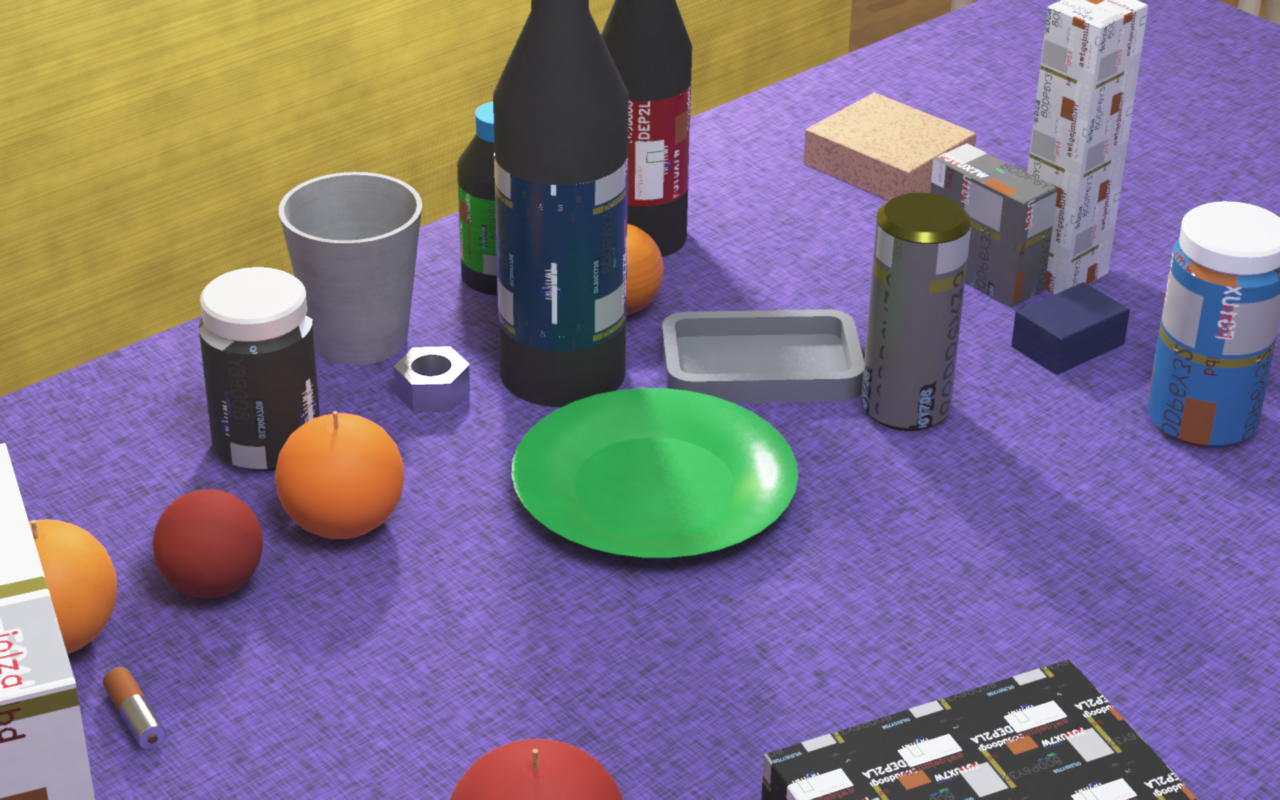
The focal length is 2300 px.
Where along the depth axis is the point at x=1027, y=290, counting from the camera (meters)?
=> approx. 1.46 m
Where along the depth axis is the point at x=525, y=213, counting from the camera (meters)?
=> approx. 1.29 m
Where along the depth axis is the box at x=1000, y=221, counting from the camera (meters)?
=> approx. 1.44 m
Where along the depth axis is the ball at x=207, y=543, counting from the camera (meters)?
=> approx. 1.18 m
